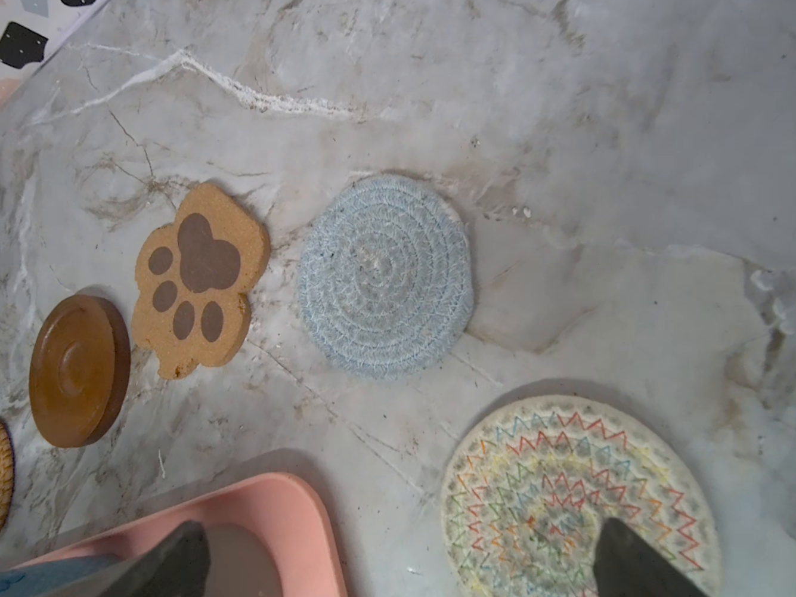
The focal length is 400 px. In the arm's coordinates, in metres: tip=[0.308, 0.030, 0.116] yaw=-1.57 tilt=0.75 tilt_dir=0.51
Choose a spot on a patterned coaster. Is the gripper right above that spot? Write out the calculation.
Patterned coaster: at (550, 484)
Where the gripper would land: (492, 470)
Offset right in the picture ≈ 0.024 m
Offset up in the picture ≈ -0.004 m
Picture right, in the arm's axes = (cos(yaw), sin(yaw)) = (cos(-1.57), sin(-1.57)) = (0.001, -1.000)
Picture up, in the arm's axes = (-sin(yaw), cos(yaw)) = (1.000, 0.001)
Move = offset right × picture right + offset up × picture up = 0.024 × (0.001, -1.000) + (-0.004) × (1.000, 0.001) = (-0.004, -0.024) m
New position = tip + move = (0.308, 0.030) + (-0.004, -0.024) = (0.304, 0.006) m
Length of the move = √((-0.004)² + (-0.024)²) = 0.024 m
Lined up (within 0.02 m)? 0.024 ≥ 0.02, so no
